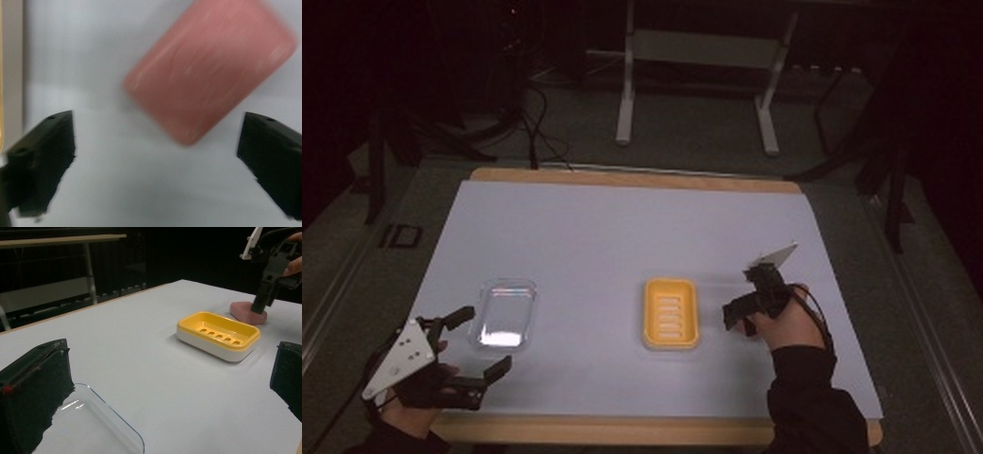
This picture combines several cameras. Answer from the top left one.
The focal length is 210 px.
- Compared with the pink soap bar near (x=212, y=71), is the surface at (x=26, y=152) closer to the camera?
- Yes
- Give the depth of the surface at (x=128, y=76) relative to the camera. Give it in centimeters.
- Approximately 10.7 cm.
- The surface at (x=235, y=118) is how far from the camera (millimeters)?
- 137 mm or so.
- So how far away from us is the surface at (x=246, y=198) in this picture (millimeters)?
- It's roughly 149 mm from the lens.
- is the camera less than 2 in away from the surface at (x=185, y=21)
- No
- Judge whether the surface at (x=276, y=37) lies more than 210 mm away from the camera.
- No
